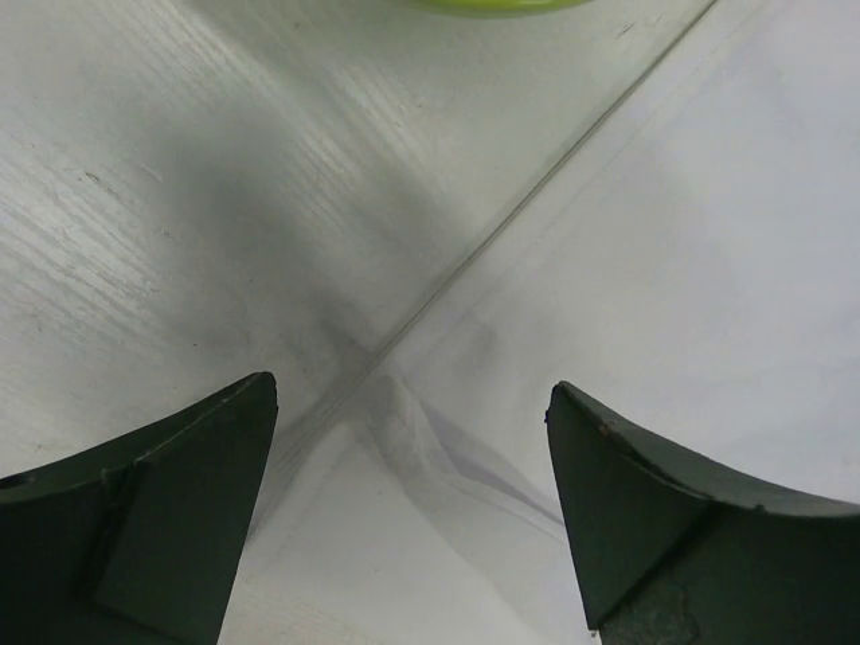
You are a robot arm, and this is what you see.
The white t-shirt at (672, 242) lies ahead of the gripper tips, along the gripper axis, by 6.5 cm.
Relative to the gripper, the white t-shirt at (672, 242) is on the right.
